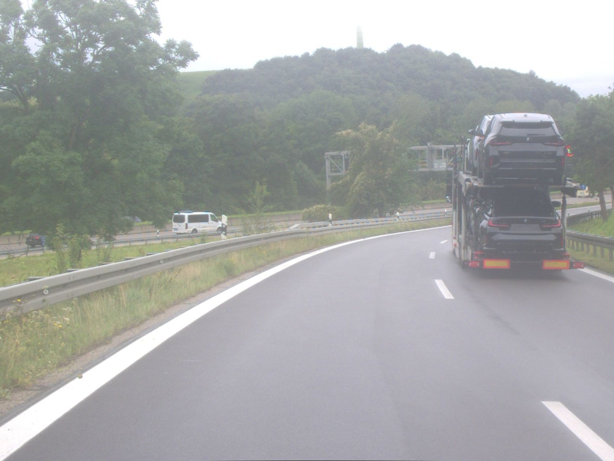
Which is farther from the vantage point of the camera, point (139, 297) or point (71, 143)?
point (71, 143)

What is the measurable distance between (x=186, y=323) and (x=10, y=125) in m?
35.9

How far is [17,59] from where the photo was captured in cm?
4950

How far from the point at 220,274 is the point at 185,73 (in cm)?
3256

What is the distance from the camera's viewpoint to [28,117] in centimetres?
5489

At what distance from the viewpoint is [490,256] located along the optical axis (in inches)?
1116

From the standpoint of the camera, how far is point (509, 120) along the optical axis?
2773 cm

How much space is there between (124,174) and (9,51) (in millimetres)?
7076

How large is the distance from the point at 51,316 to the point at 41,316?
0.33m

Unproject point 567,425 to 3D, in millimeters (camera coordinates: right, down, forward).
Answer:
(1893, 1408, 9558)

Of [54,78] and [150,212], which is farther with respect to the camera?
[150,212]

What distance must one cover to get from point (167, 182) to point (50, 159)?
27.0 feet

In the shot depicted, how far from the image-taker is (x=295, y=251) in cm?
4040

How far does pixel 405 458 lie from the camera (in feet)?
26.9

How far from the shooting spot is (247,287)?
24899mm

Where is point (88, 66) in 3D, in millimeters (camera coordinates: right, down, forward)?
(-8476, -6308, 51000)

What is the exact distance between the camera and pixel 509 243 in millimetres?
27802

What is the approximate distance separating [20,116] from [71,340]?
140 ft

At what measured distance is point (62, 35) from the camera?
51578 millimetres

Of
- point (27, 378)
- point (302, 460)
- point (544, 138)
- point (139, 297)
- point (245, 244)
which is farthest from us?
point (245, 244)

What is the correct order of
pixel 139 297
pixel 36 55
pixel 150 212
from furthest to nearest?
pixel 150 212
pixel 36 55
pixel 139 297

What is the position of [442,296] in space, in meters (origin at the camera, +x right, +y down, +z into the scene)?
(2.42, 1.18, 23.56)

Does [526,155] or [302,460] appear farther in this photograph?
[526,155]
